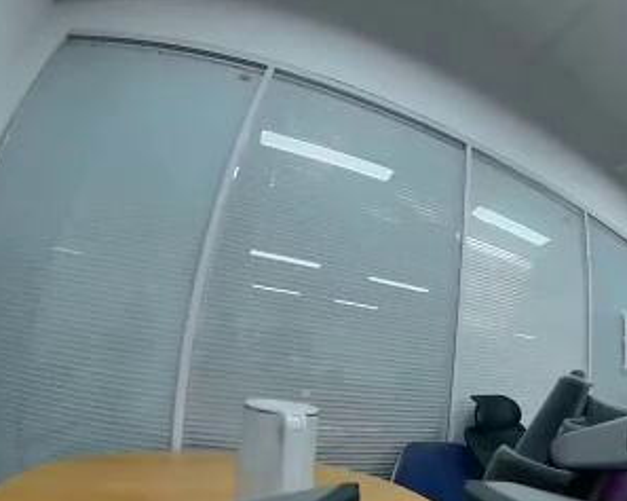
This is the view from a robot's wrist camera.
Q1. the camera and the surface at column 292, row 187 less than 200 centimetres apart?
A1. Yes

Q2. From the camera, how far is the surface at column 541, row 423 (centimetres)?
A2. 16.4 centimetres

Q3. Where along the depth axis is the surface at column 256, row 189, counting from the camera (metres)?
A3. 1.404 metres

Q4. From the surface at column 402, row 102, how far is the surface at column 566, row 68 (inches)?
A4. 78.5 inches

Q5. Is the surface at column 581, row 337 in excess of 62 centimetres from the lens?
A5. Yes

